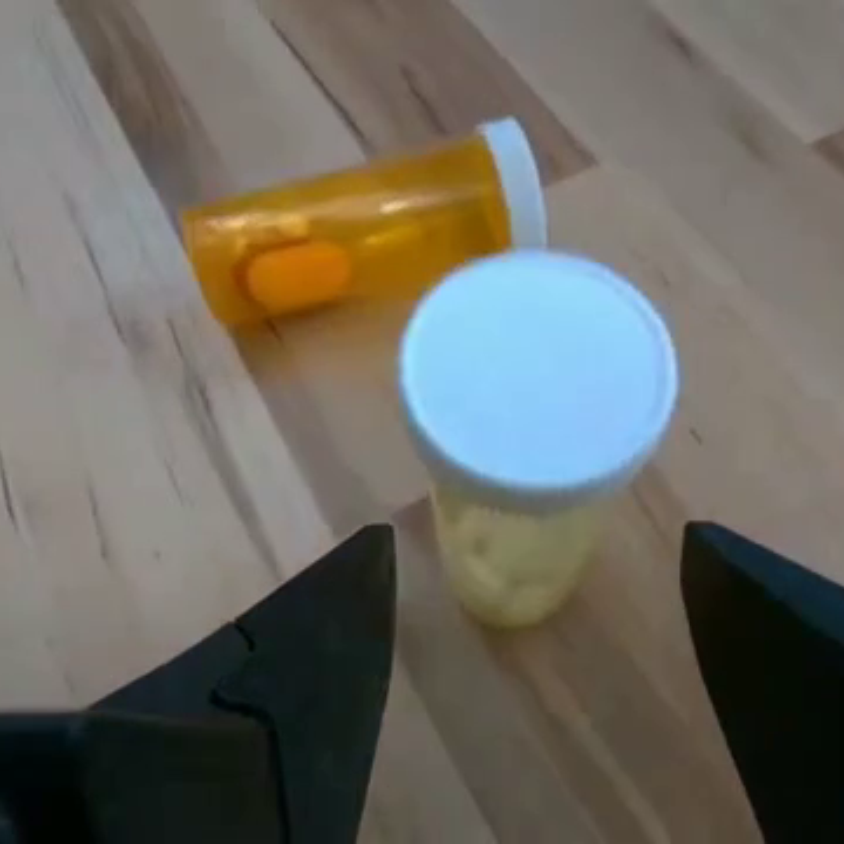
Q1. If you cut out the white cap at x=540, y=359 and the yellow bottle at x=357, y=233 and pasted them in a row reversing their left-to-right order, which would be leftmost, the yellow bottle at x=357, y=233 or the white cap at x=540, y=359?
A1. the white cap

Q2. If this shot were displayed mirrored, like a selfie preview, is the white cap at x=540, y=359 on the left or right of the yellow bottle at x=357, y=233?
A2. left

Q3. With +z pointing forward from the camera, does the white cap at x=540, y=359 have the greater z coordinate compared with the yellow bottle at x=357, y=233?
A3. no

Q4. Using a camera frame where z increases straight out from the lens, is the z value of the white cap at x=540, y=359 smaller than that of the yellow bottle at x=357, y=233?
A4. yes

